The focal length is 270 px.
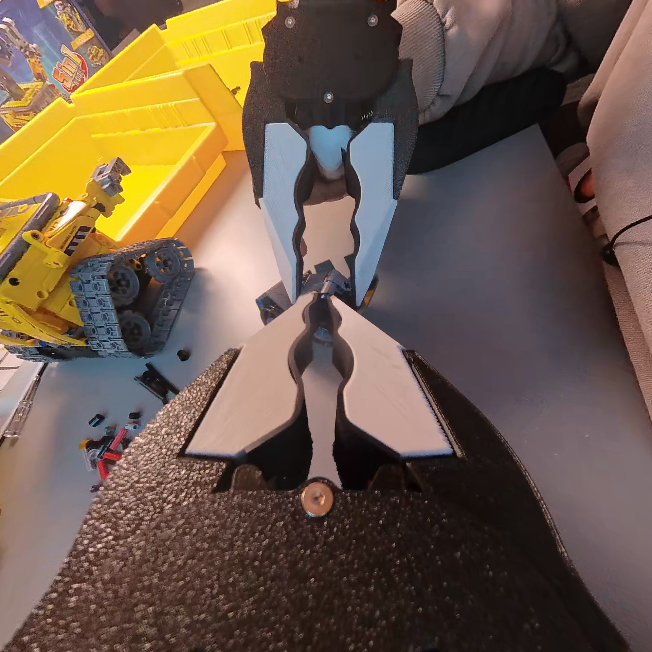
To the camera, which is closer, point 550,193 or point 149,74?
point 550,193

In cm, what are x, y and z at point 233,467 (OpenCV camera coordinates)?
(-2.1, 3.2, 6.2)

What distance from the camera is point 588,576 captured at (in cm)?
12.5

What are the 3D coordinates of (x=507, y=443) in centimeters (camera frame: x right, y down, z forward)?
(9.7, 6.3, 14.6)

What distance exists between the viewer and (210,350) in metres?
0.247

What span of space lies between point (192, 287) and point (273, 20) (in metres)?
0.223

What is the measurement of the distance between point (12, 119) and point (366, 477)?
69.7 centimetres

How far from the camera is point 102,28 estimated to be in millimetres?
603

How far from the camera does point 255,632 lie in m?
0.038

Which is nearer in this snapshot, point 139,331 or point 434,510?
point 434,510

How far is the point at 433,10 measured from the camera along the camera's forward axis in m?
0.204

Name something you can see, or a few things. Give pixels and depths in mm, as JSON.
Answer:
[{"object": "yellow tracked toy vehicle", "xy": [88, 282], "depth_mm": 217}]

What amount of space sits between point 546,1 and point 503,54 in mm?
36

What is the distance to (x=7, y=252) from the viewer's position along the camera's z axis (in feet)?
0.602

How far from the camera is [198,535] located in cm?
4.7

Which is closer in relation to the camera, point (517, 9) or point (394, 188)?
point (394, 188)

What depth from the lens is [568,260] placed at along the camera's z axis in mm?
195

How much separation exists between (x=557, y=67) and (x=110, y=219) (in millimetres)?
560
